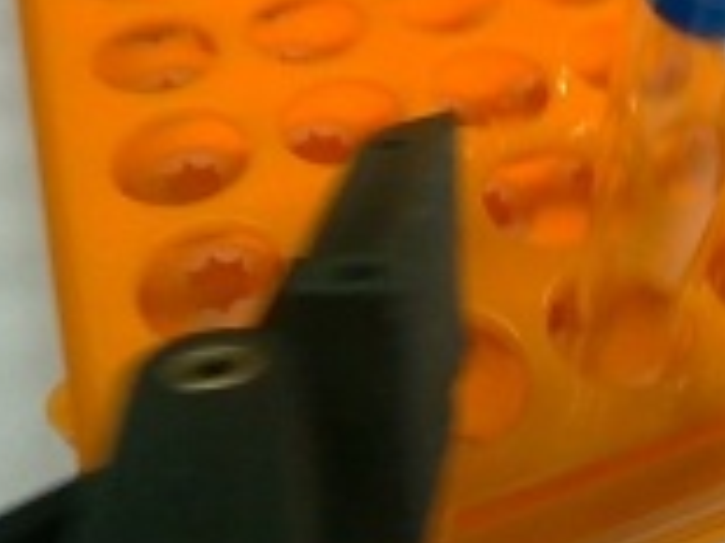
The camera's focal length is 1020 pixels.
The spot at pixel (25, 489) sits 17.3 centimeters from the camera.
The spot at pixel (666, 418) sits 11.6 centimeters from the camera.
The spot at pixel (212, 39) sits 16.1 centimeters from the camera.
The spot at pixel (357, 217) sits 8.6 centimeters from the camera.
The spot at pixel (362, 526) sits 8.3 centimeters from the camera.
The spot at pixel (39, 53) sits 16.0 centimeters from the camera.
